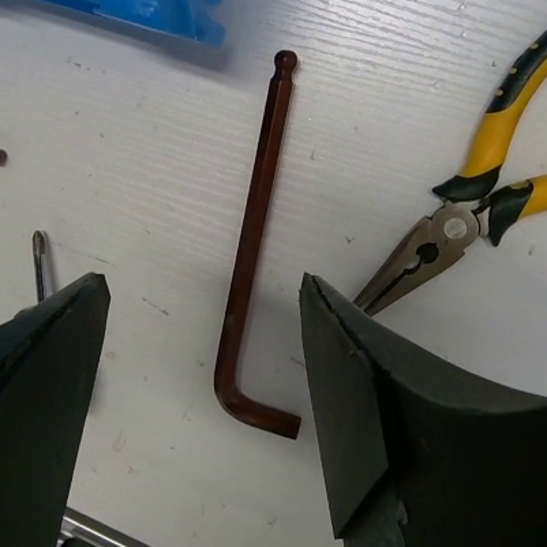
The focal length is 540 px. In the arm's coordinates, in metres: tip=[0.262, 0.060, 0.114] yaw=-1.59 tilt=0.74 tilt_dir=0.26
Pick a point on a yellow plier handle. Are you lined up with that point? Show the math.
Yellow plier handle: pixel (475, 182)
Going straight down, the gripper lands at: (265, 226)
Gap right in the image ≈ 0.086 m
Gap up in the image ≈ 0.025 m
Image right, in the arm's axes = (cos(yaw), sin(yaw)) = (cos(-1.59), sin(-1.59)) = (-0.019, -1.000)
Image up, in the arm's axes = (-sin(yaw), cos(yaw)) = (1.000, -0.019)
Move = gap right × image right + gap up × image up = 0.086 × (-0.019, -1.000) + 0.025 × (1.000, -0.019) = (0.023, -0.086) m
Goal = tip + move = (0.262, 0.060) + (0.023, -0.086) = (0.285, -0.026) m
Length of the move = √(0.023² + (-0.086)²) = 0.089 m
Lined up (within 0.02 m)? 0.089 ≥ 0.02, so no
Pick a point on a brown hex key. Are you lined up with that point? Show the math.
Brown hex key: pixel (244, 409)
Going straight down, the gripper lands at: (265, 226)
Gap right in the image ≈ -0.009 m
Gap up in the image ≈ -0.094 m
Image right, in the arm's axes = (cos(yaw), sin(yaw)) = (cos(-1.59), sin(-1.59)) = (-0.019, -1.000)
Image up, in the arm's axes = (-sin(yaw), cos(yaw)) = (1.000, -0.019)
Move = gap right × image right + gap up × image up = -0.009 × (-0.019, -1.000) + (-0.094) × (1.000, -0.019) = (-0.094, 0.011) m
Goal = tip + move = (0.262, 0.060) + (-0.094, 0.011) = (0.168, 0.071) m
Length of the move = √((-0.094)² + 0.011²) = 0.095 m
Lined up (within 0.02 m)? 0.095 ≥ 0.02, so no
